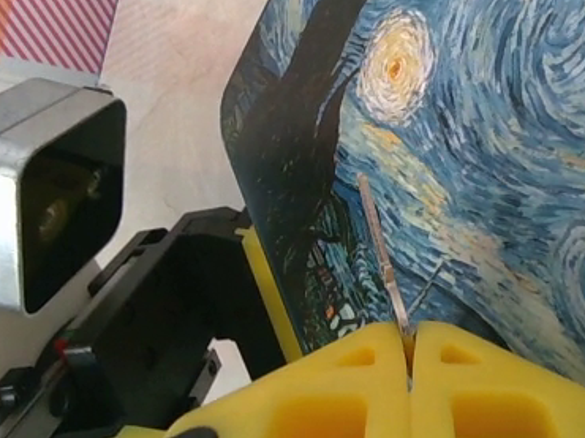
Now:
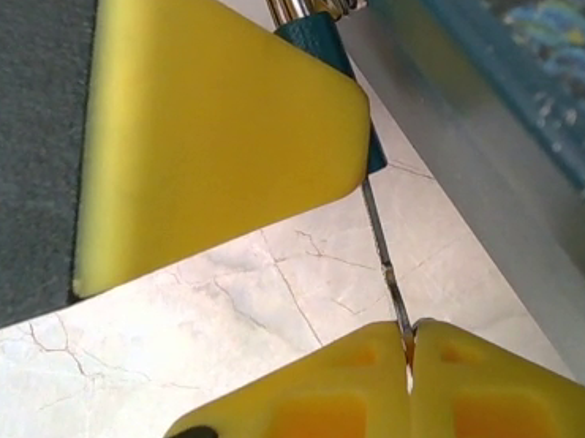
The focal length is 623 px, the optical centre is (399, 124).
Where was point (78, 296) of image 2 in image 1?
moved
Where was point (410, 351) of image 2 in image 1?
on the gripper
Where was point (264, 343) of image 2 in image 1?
out of view
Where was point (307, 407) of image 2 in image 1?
moved
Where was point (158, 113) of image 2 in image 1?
out of view
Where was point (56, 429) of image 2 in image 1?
out of view
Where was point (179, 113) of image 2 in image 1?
out of view
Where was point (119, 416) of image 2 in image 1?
out of view
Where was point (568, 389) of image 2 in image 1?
on the gripper
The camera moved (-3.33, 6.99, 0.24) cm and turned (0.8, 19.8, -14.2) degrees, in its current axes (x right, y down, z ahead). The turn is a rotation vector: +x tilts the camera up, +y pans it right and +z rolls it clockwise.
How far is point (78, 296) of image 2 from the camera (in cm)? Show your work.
Same point in image 1: it moved, so can't triangulate
Depth ≈ 6.0 cm
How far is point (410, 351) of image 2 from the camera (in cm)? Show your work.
Same point in image 1: it moves with the camera, so can't triangulate
Depth ≈ 8.2 cm
